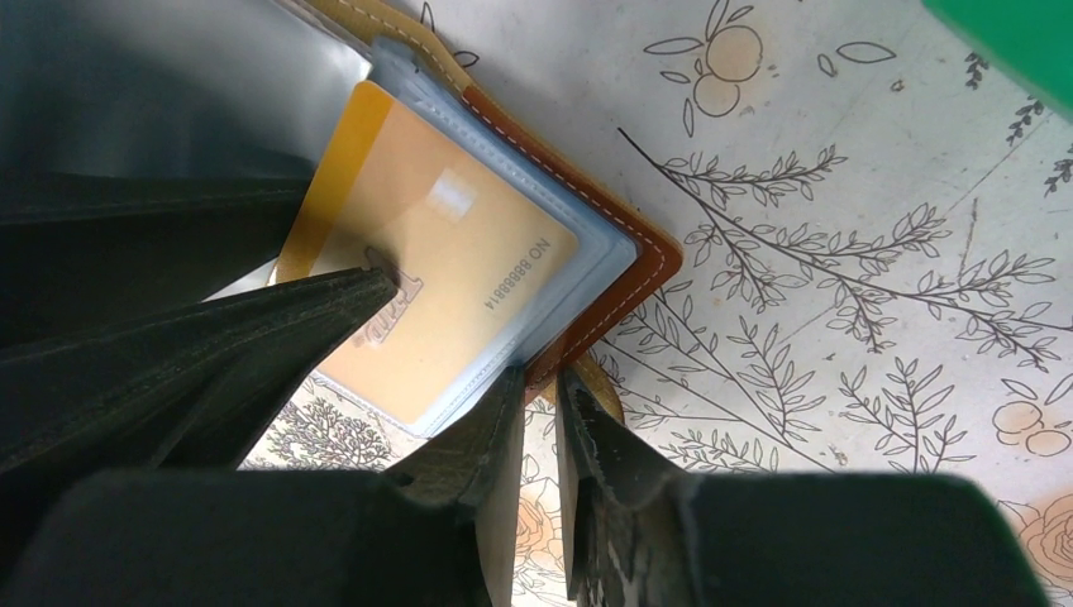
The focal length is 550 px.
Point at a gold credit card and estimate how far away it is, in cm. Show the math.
Position in the image: (411, 211)
Endpoints: (306, 196), (493, 336)
Size in the image = √((493 − 306)² + (336 − 196)²) = 234 px
Physical size ≈ 5.5 cm
Distance = focal length × physical size ÷ size in the image = 550 × 5.5 ÷ 234 = 12.9 cm
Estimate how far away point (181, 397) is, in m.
0.10
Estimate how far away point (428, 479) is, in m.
0.07
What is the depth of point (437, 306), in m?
0.14
